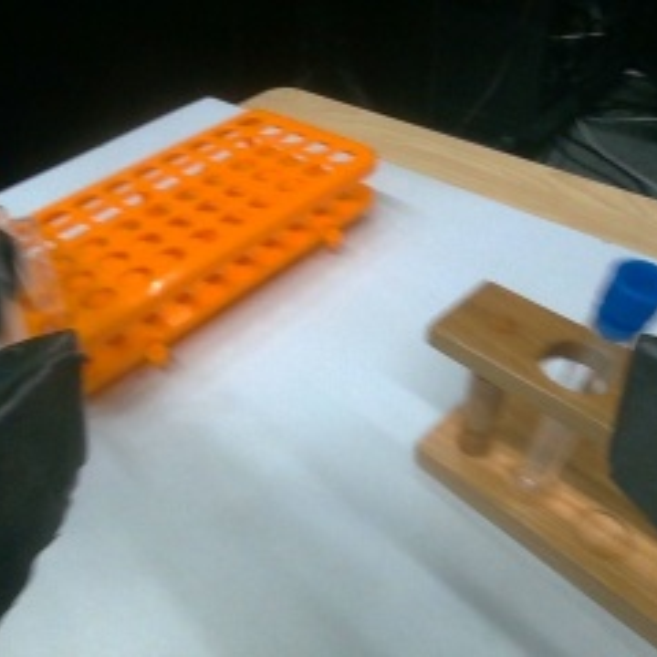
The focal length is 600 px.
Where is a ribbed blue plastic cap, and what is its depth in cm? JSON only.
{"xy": [639, 288], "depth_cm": 15.2}
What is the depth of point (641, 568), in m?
0.21
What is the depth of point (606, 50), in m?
1.70
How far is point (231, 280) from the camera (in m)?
0.34
